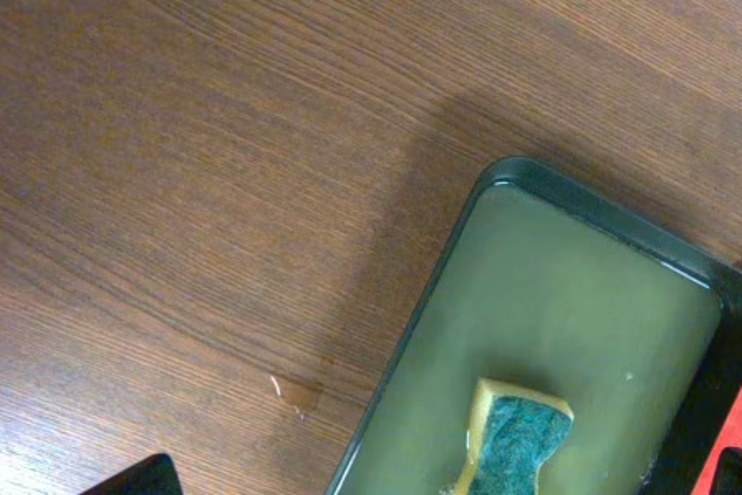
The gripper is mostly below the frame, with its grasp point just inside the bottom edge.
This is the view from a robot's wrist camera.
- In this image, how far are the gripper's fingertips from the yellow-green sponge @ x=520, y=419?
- 21 cm
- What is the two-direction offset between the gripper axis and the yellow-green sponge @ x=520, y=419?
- right: 4 cm, then down: 12 cm
